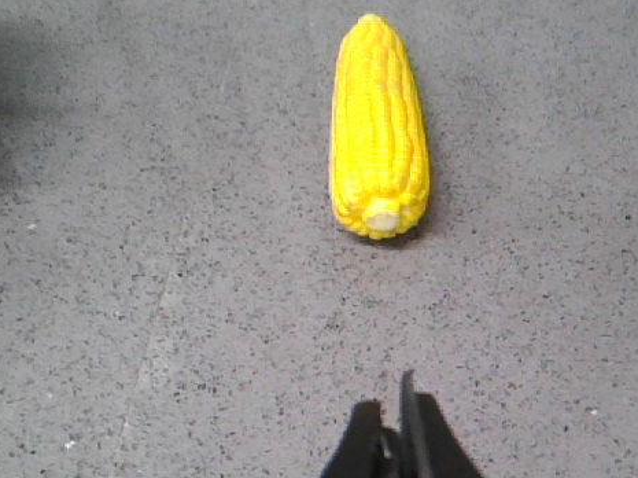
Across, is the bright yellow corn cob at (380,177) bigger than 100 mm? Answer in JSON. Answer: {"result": false}
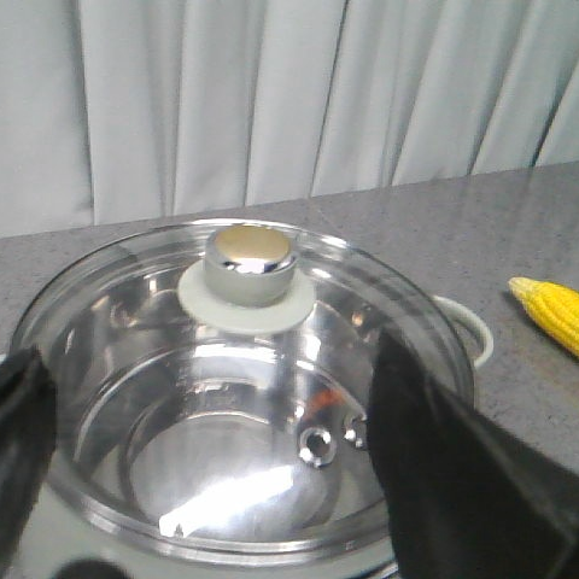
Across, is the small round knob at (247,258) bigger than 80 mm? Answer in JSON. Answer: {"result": false}
